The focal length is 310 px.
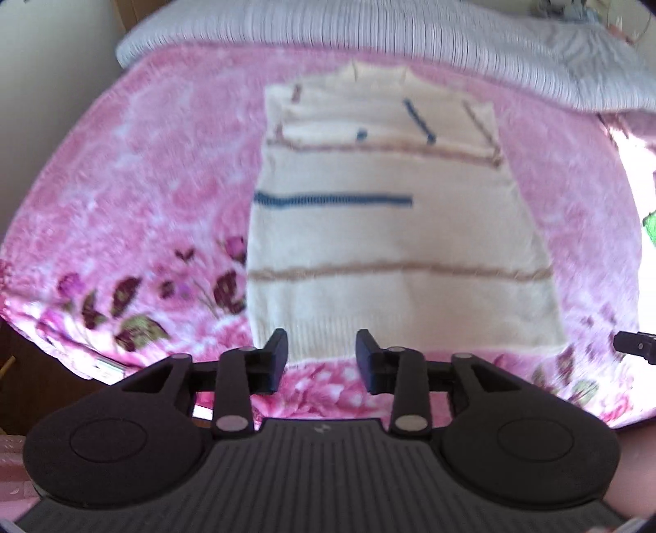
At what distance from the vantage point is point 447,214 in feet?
1.367

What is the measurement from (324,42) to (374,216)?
1.846 ft

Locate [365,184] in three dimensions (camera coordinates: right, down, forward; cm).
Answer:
(6.4, -12.4, 43.7)

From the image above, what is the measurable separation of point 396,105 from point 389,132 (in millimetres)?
97

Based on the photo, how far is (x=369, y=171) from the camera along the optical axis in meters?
0.449

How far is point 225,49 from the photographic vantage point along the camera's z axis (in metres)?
0.657

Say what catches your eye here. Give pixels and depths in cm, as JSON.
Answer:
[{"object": "pink floral blanket", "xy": [143, 184], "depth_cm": 43.4}, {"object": "cream knit sweater", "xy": [390, 229], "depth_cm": 39.9}]

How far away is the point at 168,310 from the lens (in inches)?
13.40

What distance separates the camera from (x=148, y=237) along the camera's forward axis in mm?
387

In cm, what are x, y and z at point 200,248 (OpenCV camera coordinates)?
(-16.5, -2.5, 38.5)

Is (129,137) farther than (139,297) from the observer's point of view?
Yes

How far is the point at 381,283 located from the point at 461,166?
279mm

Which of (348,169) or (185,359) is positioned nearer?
(185,359)

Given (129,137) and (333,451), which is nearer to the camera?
(333,451)

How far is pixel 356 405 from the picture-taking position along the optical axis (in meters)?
0.308

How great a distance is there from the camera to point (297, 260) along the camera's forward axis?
14.89 inches

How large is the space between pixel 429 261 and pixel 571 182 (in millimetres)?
469

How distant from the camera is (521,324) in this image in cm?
34.0
